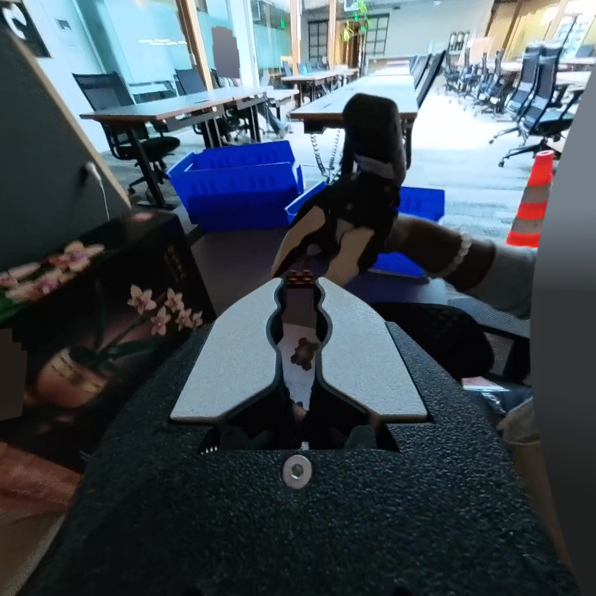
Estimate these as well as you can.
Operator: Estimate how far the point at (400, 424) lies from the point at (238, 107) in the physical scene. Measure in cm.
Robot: 373cm
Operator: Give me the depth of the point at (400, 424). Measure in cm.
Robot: 6cm
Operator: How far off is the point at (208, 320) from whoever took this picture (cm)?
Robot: 40cm
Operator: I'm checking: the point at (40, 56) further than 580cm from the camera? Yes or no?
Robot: no
